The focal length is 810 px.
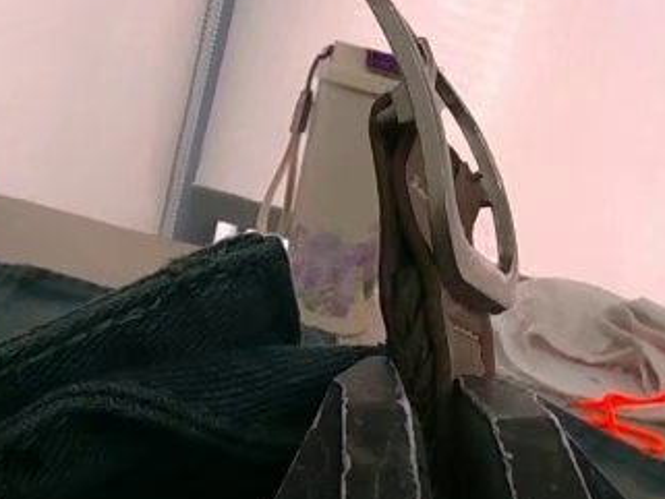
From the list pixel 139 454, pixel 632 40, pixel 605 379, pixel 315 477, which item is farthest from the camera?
pixel 632 40

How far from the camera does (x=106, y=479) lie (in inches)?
3.68

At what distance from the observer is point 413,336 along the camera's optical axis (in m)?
0.100

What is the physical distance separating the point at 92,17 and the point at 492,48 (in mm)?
410

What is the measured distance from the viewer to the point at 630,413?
51.9cm

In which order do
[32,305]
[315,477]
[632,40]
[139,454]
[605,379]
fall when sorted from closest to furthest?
[315,477], [139,454], [32,305], [605,379], [632,40]

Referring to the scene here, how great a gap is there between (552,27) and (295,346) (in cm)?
79.1

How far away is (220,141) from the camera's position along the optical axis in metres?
0.862

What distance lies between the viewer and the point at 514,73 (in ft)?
2.745

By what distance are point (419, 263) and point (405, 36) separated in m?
0.034

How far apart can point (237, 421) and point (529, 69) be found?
795 mm

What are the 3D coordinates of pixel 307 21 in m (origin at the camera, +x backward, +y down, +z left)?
(-0.848, -0.233, 0.025)

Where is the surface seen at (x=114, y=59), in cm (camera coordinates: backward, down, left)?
(-85.4, -19.5, 22.3)

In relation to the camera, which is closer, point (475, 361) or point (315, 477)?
point (315, 477)

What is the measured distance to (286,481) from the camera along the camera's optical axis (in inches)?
2.83

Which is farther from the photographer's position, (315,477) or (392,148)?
(392,148)

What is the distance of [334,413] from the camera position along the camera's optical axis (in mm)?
81

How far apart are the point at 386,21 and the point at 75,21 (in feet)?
2.633

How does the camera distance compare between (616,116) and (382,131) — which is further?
(616,116)

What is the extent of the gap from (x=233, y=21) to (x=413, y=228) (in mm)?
790

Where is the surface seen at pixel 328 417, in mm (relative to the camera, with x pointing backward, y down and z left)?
(-81, 17, 0)

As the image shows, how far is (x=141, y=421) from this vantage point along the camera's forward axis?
93 mm

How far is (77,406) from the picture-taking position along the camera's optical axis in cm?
9.2
